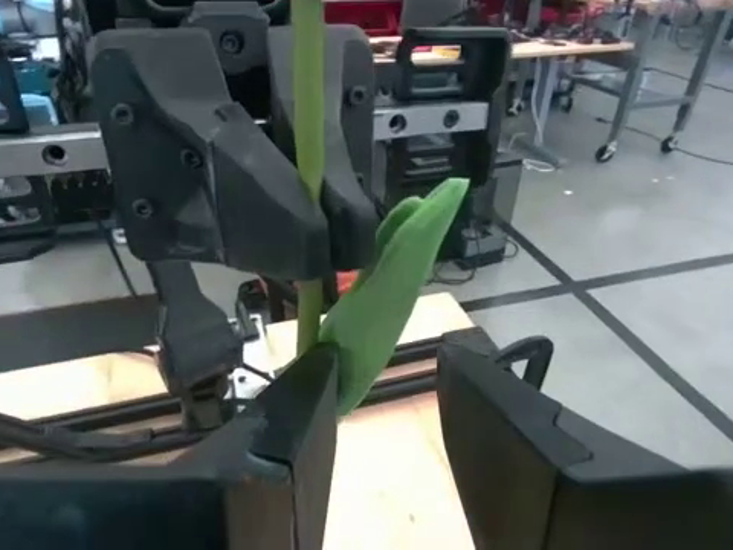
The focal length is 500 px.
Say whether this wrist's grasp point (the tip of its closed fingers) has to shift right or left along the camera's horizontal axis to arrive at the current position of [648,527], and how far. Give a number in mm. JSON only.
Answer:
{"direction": "right", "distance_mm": 21}

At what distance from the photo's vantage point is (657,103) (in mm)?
3683

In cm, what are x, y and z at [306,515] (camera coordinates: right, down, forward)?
(-0.9, 3.5, 7.2)

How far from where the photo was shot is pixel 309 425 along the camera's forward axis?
7.0 cm

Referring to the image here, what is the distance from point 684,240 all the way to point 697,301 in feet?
1.956

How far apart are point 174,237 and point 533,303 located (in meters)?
2.303

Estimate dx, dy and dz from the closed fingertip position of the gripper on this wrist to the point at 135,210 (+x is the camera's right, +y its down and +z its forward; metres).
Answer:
(-0.064, -0.036, 0.013)

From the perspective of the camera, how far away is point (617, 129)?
3.660 metres

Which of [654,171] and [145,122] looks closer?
[145,122]

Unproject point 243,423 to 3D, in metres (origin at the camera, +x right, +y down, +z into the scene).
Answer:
(-0.017, 0.021, 0.067)

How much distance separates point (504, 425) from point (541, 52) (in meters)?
3.531

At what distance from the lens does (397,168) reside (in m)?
0.176

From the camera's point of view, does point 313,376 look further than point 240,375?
No

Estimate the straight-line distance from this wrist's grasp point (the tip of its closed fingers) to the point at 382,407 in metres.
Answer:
0.528

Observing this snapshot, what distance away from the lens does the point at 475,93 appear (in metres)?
0.172

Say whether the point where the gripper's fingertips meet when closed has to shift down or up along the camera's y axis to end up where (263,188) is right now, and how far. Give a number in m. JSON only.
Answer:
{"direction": "up", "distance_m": 0.036}

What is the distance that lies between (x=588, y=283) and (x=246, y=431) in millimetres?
2588

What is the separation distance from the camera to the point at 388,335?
106 mm

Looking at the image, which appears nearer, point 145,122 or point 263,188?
point 263,188

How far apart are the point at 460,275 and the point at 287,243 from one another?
7.915 feet

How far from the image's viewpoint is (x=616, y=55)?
360.4 cm

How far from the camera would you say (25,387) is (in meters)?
0.616

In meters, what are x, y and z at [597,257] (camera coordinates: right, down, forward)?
(1.194, -0.091, 2.614)

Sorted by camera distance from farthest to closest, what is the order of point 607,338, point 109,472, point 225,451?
1. point 607,338
2. point 225,451
3. point 109,472

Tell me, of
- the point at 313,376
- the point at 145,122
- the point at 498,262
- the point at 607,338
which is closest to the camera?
the point at 313,376

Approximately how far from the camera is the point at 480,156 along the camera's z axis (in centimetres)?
18.0

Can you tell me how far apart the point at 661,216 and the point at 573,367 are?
159.1 cm
